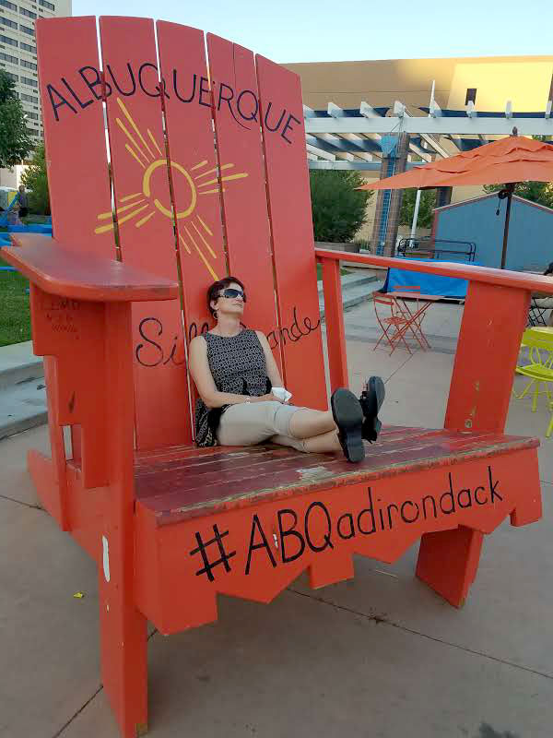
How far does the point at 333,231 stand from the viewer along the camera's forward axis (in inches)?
680

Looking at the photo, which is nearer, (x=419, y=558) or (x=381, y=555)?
(x=381, y=555)

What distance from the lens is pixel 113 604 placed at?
1.26 metres

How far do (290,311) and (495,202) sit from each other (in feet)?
37.6

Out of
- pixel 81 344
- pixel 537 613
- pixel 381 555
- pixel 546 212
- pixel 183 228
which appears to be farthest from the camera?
pixel 546 212

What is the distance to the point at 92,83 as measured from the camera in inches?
79.4

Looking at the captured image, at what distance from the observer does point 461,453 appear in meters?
1.55

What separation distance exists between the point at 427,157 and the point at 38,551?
18615 millimetres

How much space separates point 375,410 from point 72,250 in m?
0.94

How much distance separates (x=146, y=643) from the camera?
129 centimetres

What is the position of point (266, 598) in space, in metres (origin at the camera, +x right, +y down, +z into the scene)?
(-0.02, 0.52, 1.27)

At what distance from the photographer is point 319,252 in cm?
248

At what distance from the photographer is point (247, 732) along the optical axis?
1.31 metres

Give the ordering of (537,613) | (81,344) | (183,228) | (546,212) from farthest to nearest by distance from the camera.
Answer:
(546,212) → (183,228) → (537,613) → (81,344)

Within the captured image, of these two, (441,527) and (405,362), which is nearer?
(441,527)

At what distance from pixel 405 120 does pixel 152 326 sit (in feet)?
37.9

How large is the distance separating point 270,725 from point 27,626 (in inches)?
29.7

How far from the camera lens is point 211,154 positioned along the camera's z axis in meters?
2.35

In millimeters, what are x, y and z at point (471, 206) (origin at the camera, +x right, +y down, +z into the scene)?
(4404, -3675, 12719)

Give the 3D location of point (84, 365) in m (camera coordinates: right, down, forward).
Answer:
(-0.40, -0.01, 1.17)

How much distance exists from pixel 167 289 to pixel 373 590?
1.37 m

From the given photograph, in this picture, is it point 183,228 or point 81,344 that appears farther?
point 183,228

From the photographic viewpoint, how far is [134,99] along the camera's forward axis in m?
2.12
